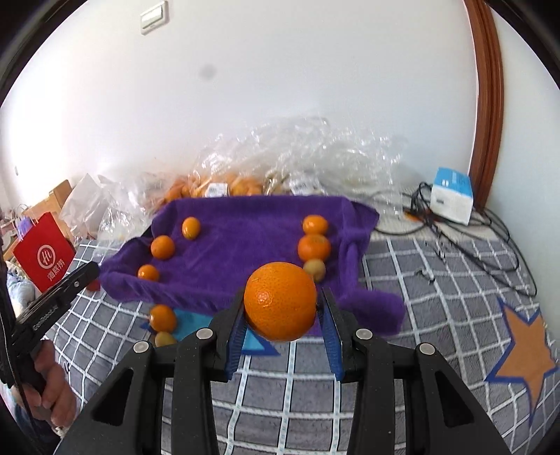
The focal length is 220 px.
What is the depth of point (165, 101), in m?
0.405
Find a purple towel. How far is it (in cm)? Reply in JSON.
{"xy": [245, 232], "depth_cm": 33.3}
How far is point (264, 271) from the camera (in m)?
0.104
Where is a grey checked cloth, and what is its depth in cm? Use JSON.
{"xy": [284, 403], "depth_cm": 14.6}
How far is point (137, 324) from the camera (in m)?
0.214
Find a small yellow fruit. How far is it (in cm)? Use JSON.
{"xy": [315, 267], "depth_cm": 23.5}
